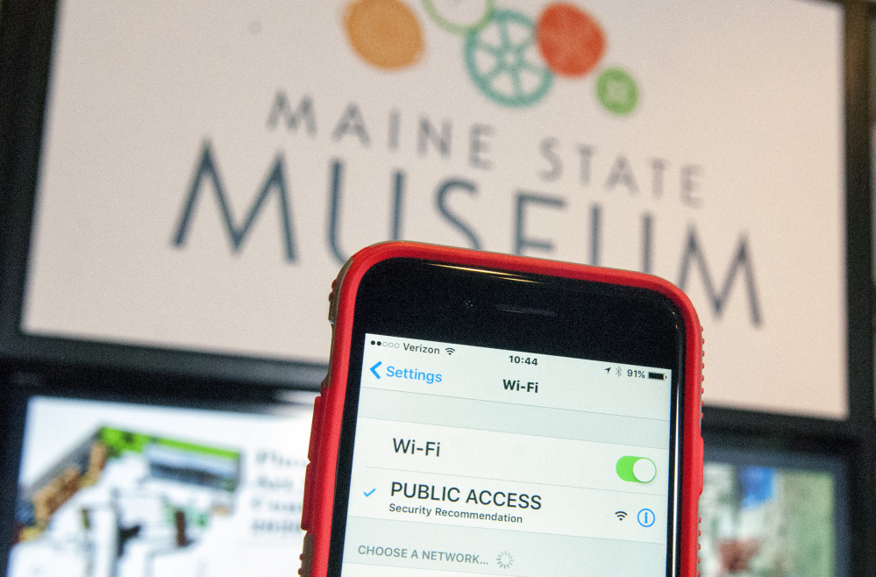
The physical width of the phone screen comes out to 60 mm.
